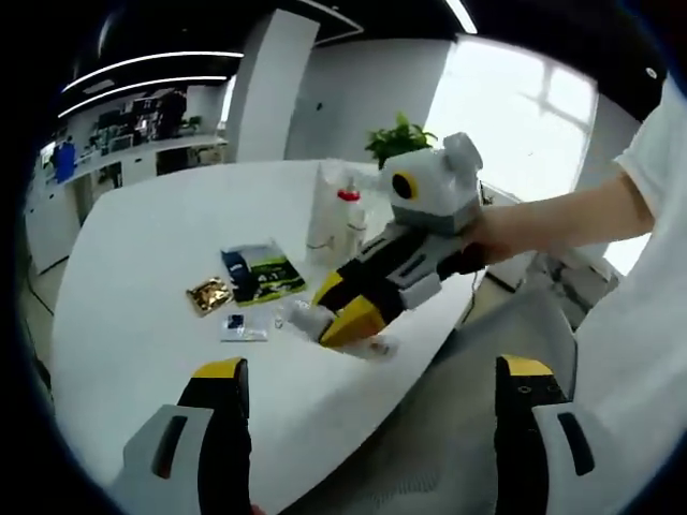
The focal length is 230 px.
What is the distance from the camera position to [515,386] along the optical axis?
0.241 feet

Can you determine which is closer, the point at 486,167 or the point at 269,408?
the point at 269,408

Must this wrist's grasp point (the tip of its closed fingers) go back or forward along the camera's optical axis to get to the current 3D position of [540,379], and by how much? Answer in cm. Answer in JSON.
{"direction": "back", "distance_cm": 5.1}

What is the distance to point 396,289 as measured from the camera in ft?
0.531

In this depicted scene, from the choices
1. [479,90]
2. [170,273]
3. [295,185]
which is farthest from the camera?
[479,90]

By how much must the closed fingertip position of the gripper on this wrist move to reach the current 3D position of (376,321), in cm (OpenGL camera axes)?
(1.0, 1.0, -3.4)

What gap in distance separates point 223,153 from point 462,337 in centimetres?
287.9

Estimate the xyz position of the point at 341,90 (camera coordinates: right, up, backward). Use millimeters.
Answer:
(-319, 2353, -2408)

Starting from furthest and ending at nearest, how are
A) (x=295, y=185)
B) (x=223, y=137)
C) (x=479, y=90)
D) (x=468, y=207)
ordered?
(x=223, y=137) > (x=479, y=90) > (x=295, y=185) > (x=468, y=207)

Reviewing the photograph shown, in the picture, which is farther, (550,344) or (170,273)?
(170,273)

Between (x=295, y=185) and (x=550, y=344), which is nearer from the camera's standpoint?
(x=550, y=344)

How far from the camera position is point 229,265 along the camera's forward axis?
33.5cm

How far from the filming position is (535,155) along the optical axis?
1552 millimetres

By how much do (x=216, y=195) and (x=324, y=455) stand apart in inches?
27.58

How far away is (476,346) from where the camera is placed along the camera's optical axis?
0.277m

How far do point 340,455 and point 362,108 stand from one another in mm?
3095

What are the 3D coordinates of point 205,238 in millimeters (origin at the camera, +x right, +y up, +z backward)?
(-329, 53, -381)

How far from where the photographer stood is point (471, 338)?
0.300 m

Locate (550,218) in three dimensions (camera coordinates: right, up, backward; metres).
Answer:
(0.189, 0.047, -0.173)

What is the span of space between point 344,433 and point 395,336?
16.0 centimetres

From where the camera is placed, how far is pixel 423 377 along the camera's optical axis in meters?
0.270

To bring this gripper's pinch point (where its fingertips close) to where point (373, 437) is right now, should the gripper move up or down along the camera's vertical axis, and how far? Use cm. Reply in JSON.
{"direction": "down", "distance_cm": 12.9}

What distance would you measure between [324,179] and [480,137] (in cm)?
225.5

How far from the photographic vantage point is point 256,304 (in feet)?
0.960

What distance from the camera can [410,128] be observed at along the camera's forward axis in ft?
3.188

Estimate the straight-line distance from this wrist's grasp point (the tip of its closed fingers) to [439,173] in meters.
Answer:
0.131

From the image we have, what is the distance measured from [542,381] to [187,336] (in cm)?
34.0
